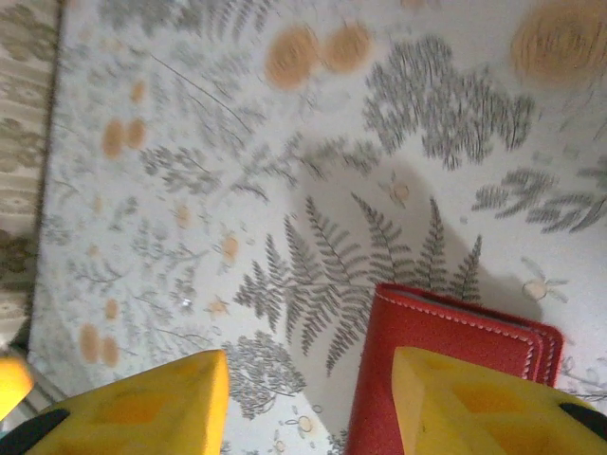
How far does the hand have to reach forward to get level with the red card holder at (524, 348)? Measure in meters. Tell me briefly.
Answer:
0.035 metres ahead.
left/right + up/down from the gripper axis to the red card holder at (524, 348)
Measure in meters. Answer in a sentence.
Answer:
Move 0.081 metres to the right and 0.028 metres down.
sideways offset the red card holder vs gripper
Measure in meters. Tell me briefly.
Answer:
Approximately 0.081 metres to the right.
